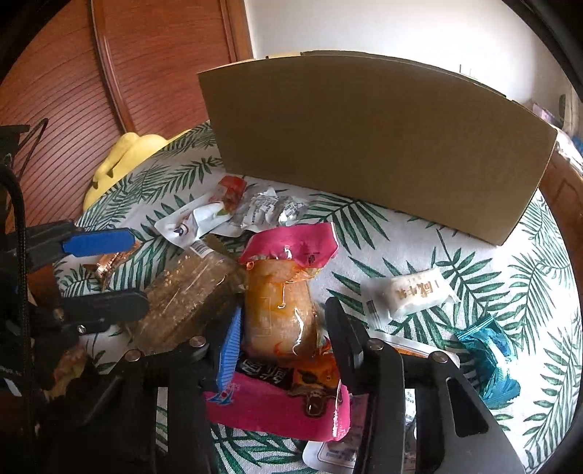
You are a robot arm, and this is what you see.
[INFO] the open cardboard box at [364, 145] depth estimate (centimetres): 14.8
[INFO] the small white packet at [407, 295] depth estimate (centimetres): 11.4
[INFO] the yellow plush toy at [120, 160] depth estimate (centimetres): 53.6
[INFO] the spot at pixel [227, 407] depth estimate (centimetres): 8.1
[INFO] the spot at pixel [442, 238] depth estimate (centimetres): 15.4
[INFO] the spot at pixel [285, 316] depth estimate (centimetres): 9.7
